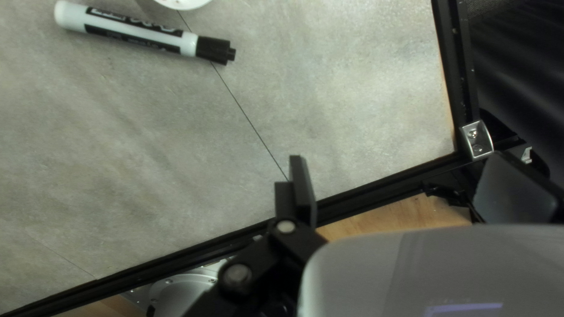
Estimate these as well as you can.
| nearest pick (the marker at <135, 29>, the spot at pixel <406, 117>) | the marker at <135, 29> |
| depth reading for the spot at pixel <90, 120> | 25.9 centimetres |
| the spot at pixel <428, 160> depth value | 30.2 centimetres |
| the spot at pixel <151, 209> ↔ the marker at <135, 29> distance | 18.3 centimetres |
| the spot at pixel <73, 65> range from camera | 23.1 centimetres |
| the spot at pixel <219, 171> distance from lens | 30.0 centimetres |
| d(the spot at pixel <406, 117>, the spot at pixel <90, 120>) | 26.6 centimetres |
